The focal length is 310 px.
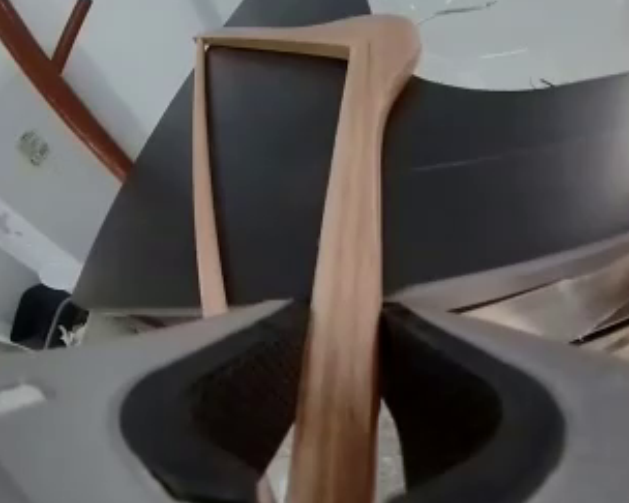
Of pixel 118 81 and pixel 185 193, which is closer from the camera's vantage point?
pixel 185 193

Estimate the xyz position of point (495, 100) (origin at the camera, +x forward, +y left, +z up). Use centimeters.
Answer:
(12.1, -8.7, 6.7)

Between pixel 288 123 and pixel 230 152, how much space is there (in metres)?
0.035

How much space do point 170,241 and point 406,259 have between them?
4.40 inches

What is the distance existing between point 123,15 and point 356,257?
0.599 m

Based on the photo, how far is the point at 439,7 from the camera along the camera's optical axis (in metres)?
0.252

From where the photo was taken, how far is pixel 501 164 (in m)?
0.110

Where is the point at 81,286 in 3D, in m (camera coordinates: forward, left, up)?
(0.164, 0.130, -0.027)

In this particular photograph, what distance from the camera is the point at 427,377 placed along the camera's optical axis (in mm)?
89

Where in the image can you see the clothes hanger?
(342, 294)

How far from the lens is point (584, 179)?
0.303 ft

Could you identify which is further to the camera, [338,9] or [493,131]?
[338,9]

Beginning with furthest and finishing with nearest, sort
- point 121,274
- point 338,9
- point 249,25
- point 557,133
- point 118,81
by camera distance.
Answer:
point 118,81 → point 249,25 → point 338,9 → point 121,274 → point 557,133

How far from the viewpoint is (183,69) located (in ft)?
1.634

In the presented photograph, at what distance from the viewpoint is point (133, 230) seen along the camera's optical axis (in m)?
0.164

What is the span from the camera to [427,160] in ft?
0.402

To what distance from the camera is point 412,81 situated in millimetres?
135

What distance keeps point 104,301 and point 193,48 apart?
495mm
